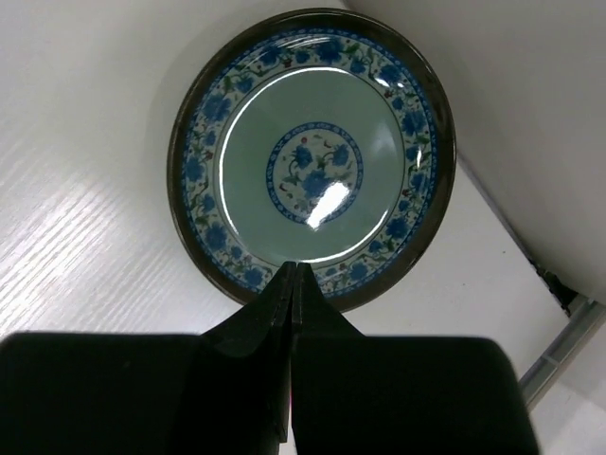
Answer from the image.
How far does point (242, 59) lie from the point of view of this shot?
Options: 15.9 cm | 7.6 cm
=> 15.9 cm
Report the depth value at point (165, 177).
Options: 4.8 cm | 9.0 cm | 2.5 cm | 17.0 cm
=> 17.0 cm
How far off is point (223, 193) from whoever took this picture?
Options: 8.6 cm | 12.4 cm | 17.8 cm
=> 17.8 cm
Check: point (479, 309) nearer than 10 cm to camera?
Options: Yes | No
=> No
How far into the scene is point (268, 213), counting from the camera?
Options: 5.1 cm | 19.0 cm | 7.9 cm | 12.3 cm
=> 19.0 cm
